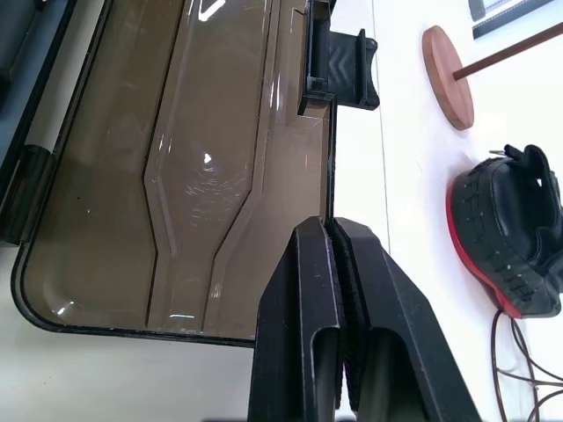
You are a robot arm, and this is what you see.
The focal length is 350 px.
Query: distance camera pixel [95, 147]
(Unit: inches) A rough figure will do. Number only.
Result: 5
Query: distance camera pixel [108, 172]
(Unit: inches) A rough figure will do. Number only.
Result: 5
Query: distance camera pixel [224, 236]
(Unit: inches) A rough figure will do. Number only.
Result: 5
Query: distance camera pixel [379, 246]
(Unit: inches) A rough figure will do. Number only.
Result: 3
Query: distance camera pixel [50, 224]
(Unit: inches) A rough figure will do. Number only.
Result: 4
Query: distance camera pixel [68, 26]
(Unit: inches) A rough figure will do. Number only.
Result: 5
